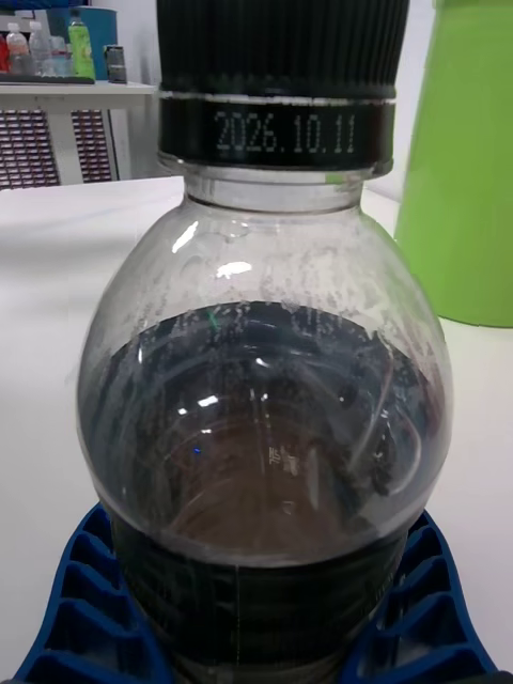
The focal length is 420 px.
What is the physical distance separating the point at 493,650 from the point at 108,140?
2.904 meters

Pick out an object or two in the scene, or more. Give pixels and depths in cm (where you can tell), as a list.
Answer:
- bottle (262, 428)
- green bin (459, 160): 30.7 cm

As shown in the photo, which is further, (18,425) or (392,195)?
(392,195)

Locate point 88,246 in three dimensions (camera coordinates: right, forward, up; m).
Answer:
(-0.188, 0.481, 0.114)

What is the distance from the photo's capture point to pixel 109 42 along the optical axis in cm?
138.7

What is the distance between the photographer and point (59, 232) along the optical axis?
0.517 metres

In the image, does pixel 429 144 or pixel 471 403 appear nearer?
pixel 471 403

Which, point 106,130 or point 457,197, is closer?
point 457,197

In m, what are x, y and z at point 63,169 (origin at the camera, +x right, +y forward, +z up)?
(-0.578, 1.277, 0.540)

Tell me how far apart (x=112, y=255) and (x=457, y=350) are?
1.161 ft

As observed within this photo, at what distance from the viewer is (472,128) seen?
0.959 feet

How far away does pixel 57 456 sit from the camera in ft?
0.737

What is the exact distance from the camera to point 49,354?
303mm

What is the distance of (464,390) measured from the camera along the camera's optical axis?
0.922ft

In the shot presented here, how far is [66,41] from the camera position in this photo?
145.3 centimetres

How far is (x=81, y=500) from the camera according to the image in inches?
7.98

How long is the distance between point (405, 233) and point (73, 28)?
1.472 m

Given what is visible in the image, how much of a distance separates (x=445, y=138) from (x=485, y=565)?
0.936 ft
